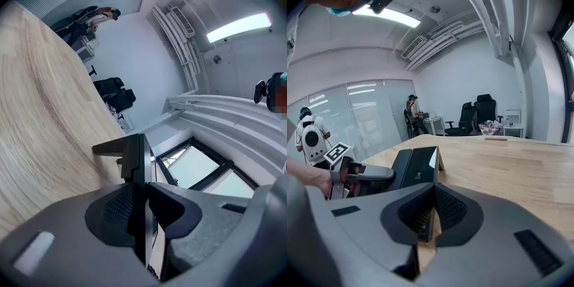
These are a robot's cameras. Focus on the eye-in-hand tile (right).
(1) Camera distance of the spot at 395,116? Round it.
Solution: Approximately 260 centimetres.
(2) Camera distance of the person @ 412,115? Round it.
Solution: Approximately 238 centimetres.
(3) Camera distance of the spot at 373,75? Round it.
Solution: Approximately 189 centimetres.
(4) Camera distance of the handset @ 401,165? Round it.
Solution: Approximately 20 centimetres.
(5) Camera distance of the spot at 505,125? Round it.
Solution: Approximately 133 centimetres.
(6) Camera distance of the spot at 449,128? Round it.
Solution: Approximately 211 centimetres.
